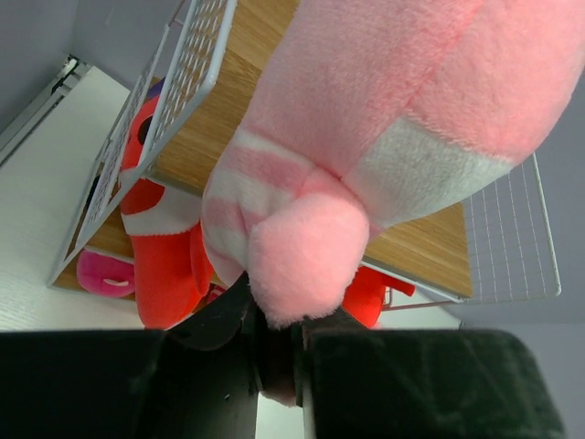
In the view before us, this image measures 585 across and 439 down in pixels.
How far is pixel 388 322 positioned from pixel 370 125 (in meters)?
0.854

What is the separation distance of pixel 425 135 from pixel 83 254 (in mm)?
473

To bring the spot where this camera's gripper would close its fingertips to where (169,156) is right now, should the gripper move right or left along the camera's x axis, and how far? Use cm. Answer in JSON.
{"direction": "left", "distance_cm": 5.4}

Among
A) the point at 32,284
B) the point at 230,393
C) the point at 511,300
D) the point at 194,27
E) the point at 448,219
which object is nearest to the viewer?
the point at 230,393

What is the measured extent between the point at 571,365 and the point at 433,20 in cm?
106.8

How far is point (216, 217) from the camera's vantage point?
4.57 inches

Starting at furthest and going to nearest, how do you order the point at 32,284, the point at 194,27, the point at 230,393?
the point at 32,284
the point at 194,27
the point at 230,393

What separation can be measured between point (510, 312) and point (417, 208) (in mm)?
1022

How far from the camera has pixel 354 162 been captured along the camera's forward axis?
0.091 m

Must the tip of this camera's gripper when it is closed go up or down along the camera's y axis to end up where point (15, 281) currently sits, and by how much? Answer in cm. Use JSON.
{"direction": "down", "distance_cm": 5.6}

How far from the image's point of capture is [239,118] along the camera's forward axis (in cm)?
20.3

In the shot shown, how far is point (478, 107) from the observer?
0.081 meters

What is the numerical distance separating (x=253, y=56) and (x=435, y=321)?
95.5 cm

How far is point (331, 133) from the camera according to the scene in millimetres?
92

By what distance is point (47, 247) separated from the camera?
0.480 metres

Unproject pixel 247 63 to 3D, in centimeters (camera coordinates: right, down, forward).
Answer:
(-2.9, -9.9, 21.9)

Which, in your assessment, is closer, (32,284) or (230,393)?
(230,393)

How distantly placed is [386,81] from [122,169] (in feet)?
0.710

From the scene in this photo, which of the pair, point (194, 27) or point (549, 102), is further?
point (194, 27)

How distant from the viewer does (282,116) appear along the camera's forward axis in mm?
101

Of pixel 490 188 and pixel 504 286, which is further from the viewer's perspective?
pixel 490 188

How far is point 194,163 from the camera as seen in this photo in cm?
17.7

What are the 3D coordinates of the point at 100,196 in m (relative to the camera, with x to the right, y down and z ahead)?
(-0.157, -0.023, 0.286)

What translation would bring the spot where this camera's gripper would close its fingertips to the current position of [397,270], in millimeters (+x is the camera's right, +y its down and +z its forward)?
(82, 18, 119)

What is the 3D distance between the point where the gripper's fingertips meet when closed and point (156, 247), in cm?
13.9

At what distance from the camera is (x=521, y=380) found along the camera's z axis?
0.100ft

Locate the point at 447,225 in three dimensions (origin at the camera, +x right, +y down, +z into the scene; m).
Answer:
(0.139, 0.001, 0.325)
